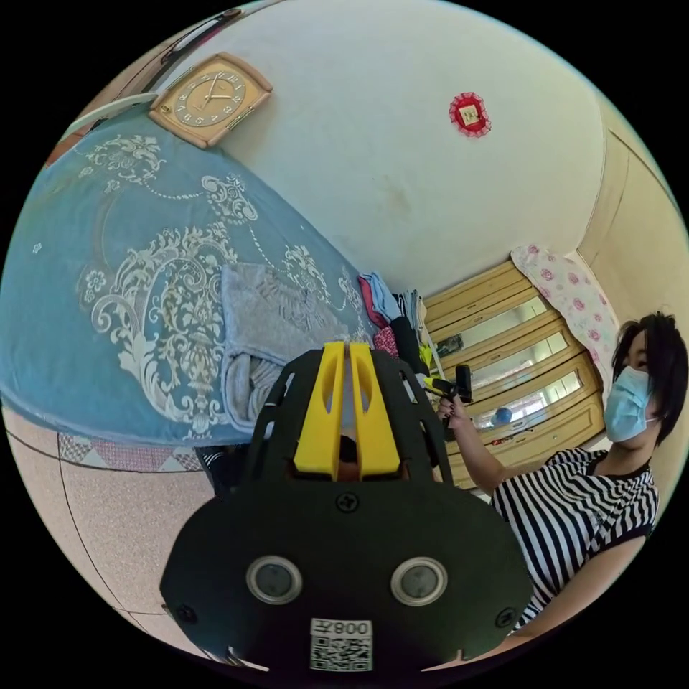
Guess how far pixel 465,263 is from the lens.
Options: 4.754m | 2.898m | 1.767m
1.767m
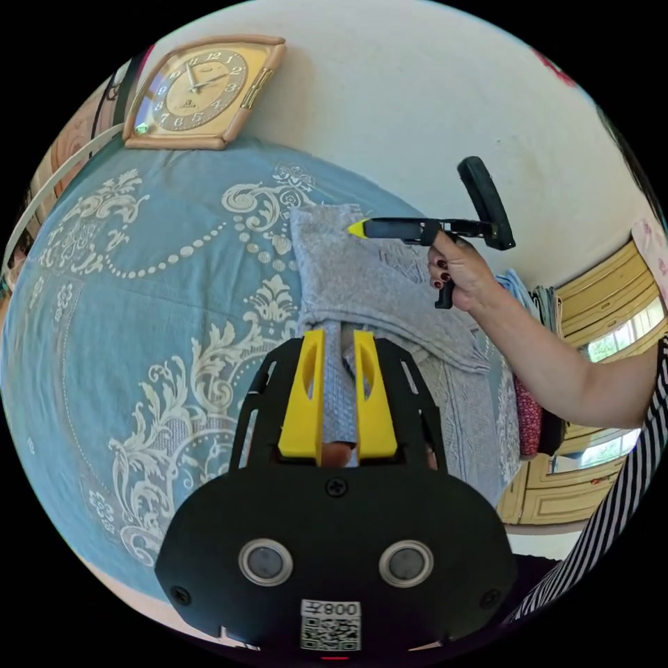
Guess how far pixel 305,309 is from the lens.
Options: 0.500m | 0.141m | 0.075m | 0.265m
0.265m
